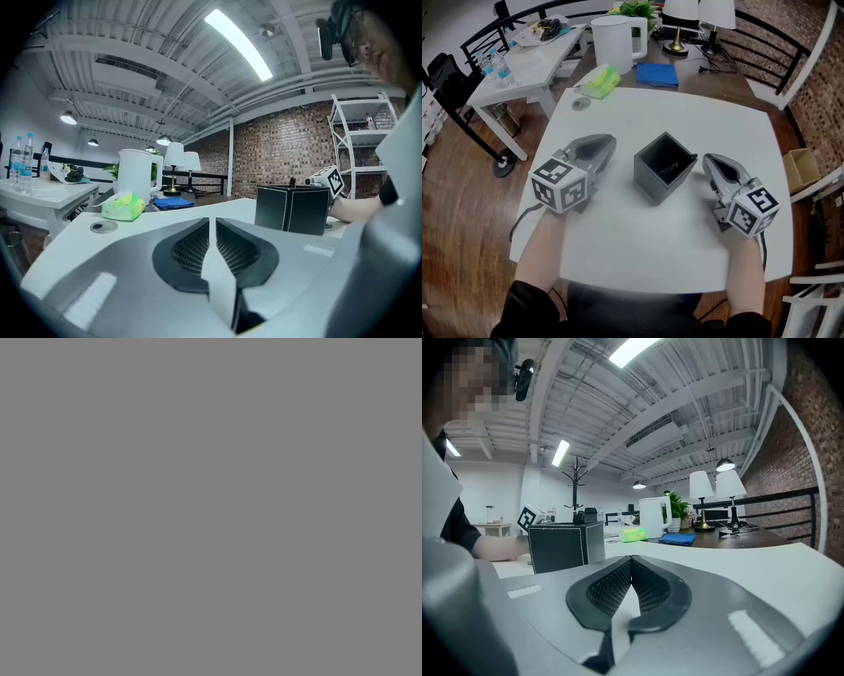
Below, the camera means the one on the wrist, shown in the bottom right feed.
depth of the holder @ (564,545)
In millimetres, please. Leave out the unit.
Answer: 103
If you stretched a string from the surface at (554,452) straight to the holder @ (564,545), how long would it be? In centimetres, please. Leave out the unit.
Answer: 427.2
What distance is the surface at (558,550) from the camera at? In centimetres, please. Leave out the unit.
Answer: 10.2
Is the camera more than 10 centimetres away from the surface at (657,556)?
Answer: Yes.
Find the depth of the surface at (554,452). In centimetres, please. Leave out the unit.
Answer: 281.0
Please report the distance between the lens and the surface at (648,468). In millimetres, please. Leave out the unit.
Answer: 4245
